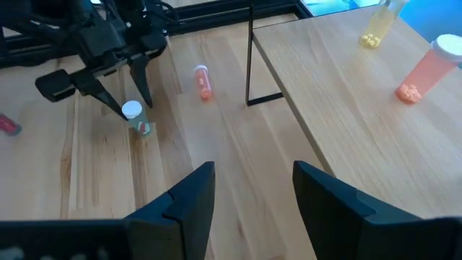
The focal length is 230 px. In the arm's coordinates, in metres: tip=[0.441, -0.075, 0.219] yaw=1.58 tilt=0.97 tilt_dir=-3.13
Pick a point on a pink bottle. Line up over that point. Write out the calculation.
Pink bottle: at (442, 58)
Where the gripper would land: (246, 247)
Gap right in the image ~ 0.156 m
Gap up in the image ~ 0.107 m
Image right, in the arm's axes = (cos(yaw), sin(yaw)) = (cos(1.58), sin(1.58)) = (-0.009, 1.000)
Image up, in the arm's axes = (-sin(yaw), cos(yaw)) = (-1.000, -0.009)
Move = gap right * image right + gap up * image up = 0.156 * (-0.009, 1.000) + 0.107 * (-1.000, -0.009) = (-0.108, 0.155) m
Goal = tip + move = (0.441, -0.075) + (-0.108, 0.155) = (0.333, 0.080) m
Distance to move = sqrt((-0.108)**2 + 0.155**2) = 0.189 m
Lined up before the move (within 0.02 m)? 0.189 >= 0.02, so no
